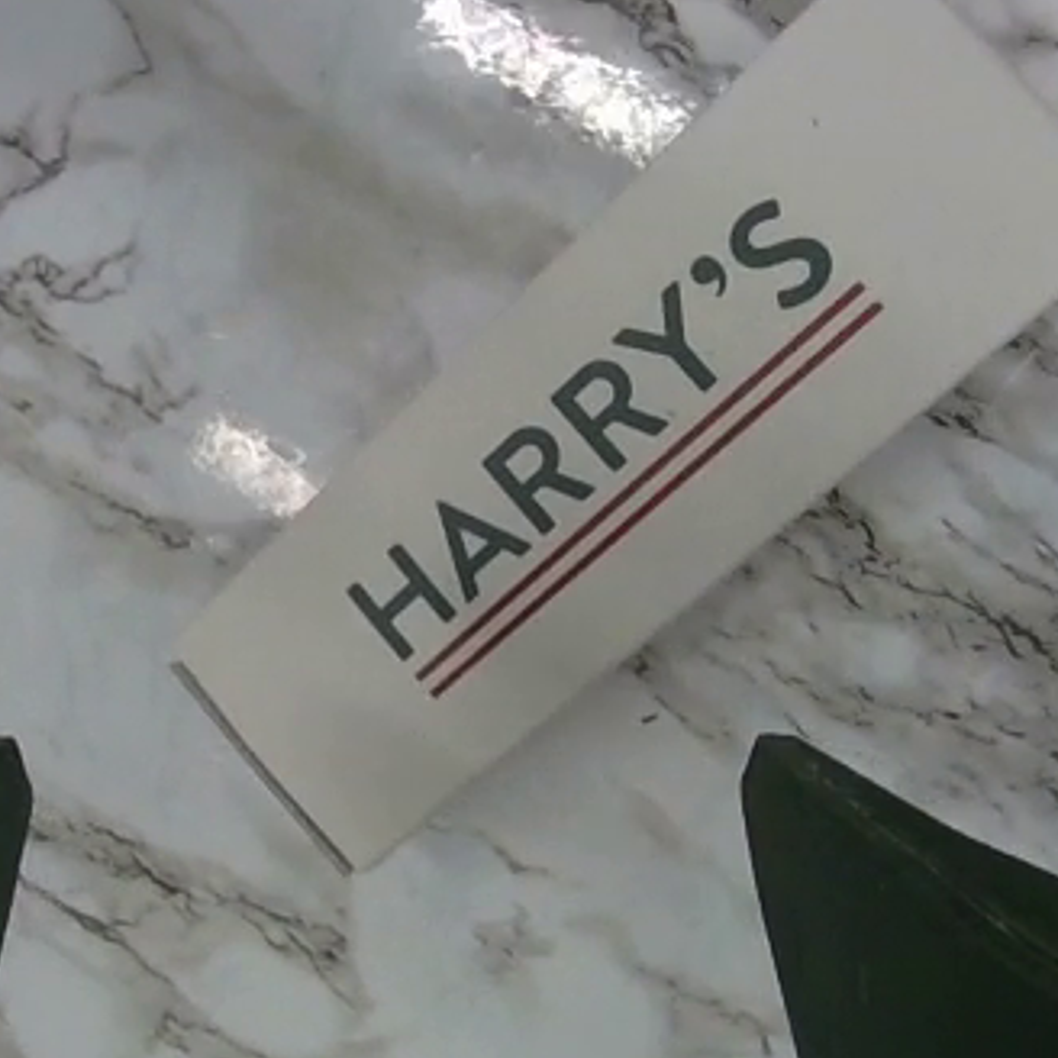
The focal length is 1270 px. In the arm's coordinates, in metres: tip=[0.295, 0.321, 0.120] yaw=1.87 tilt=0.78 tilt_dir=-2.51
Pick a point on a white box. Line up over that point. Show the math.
White box: pixel (666, 388)
Spot straight below the gripper: (522, 665)
Offset right in the image ≈ 0.023 m
Offset up in the image ≈ 0.045 m
Image right, in the arm's axes = (cos(yaw), sin(yaw)) = (cos(1.87), sin(1.87)) = (-0.295, 0.956)
Image up, in the arm's axes = (-sin(yaw), cos(yaw)) = (-0.956, -0.295)
Move = offset right × image right + offset up × image up = 0.023 × (-0.295, 0.956) + 0.045 × (-0.956, -0.295) = (-0.050, 0.009) m
Target = tip + move = (0.295, 0.321) + (-0.050, 0.009) = (0.245, 0.330) m
Length of the move = √((-0.050)² + 0.009²) = 0.051 m
Lined up to begin with (within 0.02 m)? 0.051 ≥ 0.02, so no
